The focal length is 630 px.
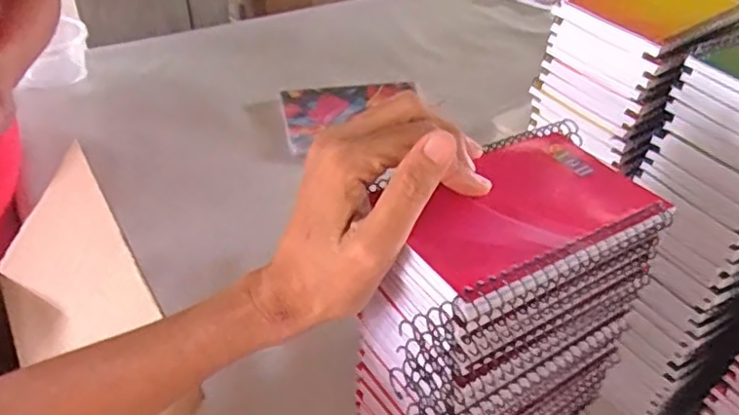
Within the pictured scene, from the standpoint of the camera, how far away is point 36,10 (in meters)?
0.698

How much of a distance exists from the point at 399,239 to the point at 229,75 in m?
0.662

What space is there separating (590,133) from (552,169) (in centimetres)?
17.3

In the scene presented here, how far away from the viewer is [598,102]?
0.462 meters

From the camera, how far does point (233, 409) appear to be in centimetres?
49.1

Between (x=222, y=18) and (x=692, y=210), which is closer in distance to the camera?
(x=692, y=210)

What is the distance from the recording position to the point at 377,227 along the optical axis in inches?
10.65

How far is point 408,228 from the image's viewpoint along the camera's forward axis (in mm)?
275

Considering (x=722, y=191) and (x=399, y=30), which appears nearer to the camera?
(x=722, y=191)

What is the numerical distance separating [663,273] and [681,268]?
1.6cm

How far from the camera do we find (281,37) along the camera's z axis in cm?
98.4

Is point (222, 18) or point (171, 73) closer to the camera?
point (171, 73)

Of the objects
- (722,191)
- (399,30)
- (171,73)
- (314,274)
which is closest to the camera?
(314,274)

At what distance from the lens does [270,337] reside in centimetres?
30.5

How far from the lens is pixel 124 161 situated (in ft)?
2.352

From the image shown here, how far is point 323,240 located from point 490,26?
859mm

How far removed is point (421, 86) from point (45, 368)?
2.131 feet

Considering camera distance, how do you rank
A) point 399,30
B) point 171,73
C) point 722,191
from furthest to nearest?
point 399,30 → point 171,73 → point 722,191

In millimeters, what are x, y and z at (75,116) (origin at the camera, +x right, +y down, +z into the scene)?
(-357, -111, 763)

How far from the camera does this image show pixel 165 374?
0.296 metres

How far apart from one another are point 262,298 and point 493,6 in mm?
952

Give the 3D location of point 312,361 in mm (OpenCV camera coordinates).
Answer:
(-49, 134, 545)

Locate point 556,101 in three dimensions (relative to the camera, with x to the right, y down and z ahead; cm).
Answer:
(14.7, -8.3, 49.4)
